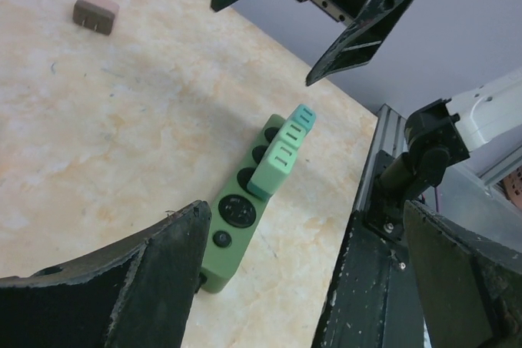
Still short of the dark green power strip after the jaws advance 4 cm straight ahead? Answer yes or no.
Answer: Yes.
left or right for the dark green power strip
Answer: Left.
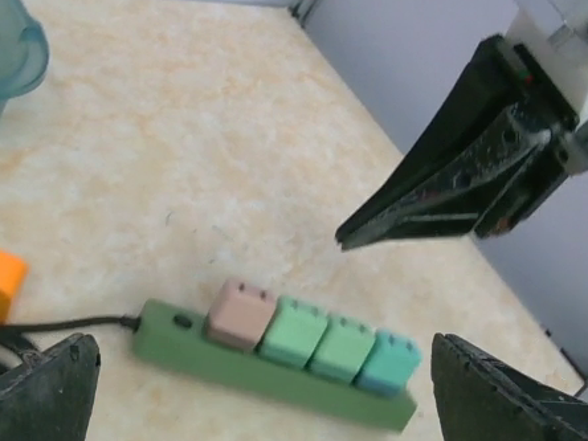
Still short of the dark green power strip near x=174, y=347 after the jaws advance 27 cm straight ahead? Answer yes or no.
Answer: No.
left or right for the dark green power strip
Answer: Left.
